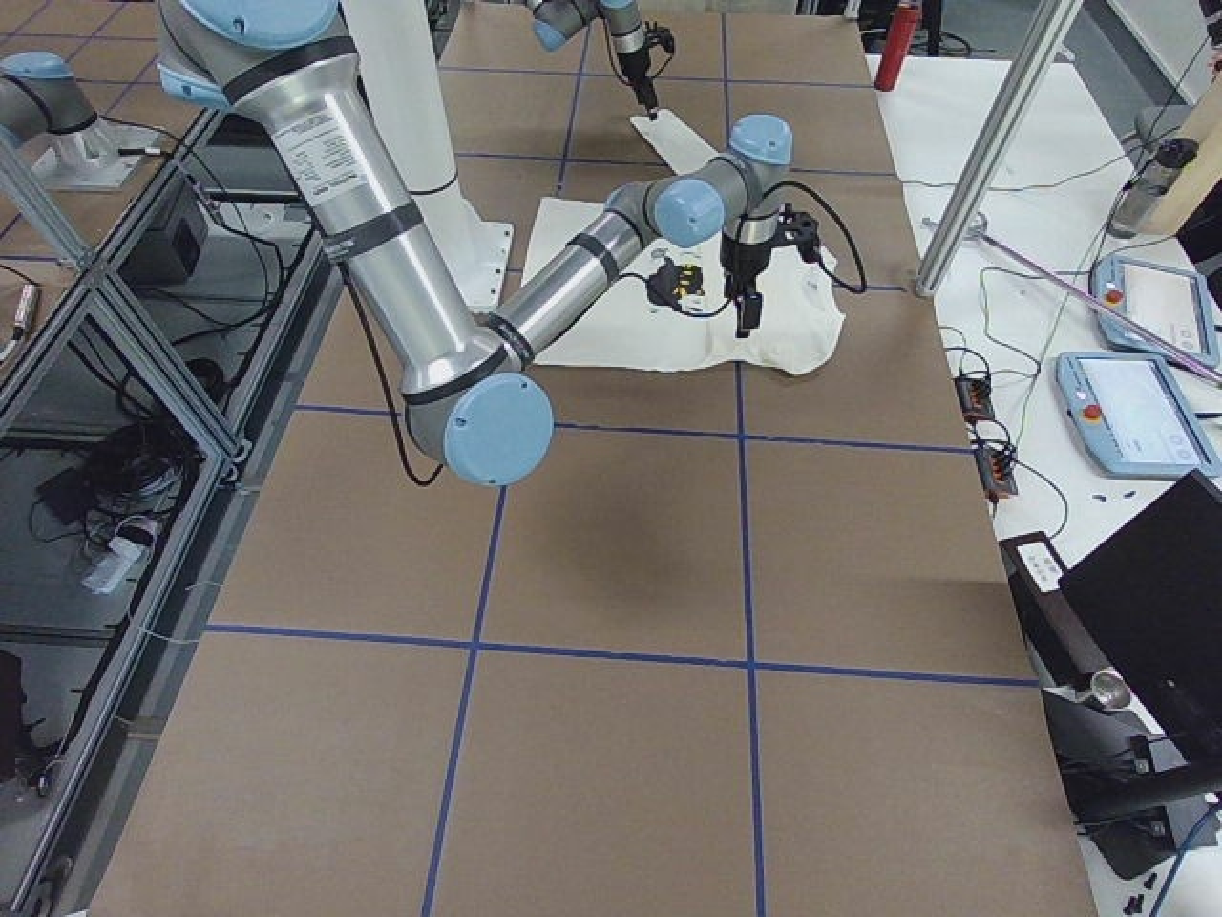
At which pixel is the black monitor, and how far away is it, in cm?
(1142, 614), 88.1 cm
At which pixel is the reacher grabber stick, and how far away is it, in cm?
(980, 230), 169.3 cm
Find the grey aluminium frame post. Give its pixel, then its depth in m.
(988, 165), 1.186 m
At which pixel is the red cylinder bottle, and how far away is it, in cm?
(904, 29), 196.1 cm
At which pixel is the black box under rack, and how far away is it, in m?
(167, 253), 2.411 m
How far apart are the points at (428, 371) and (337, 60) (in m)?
0.266
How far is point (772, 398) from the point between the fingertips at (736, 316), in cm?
21.9
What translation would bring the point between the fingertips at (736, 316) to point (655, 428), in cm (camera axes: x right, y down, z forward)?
-12.1, 17.7, 11.5
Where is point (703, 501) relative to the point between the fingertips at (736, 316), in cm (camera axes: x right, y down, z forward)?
-4.8, 29.8, 3.0
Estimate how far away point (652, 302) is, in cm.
142.0
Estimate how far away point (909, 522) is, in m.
1.134
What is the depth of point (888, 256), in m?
1.504
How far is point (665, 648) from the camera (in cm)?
101.6
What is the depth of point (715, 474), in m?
1.191
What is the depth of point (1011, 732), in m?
0.951
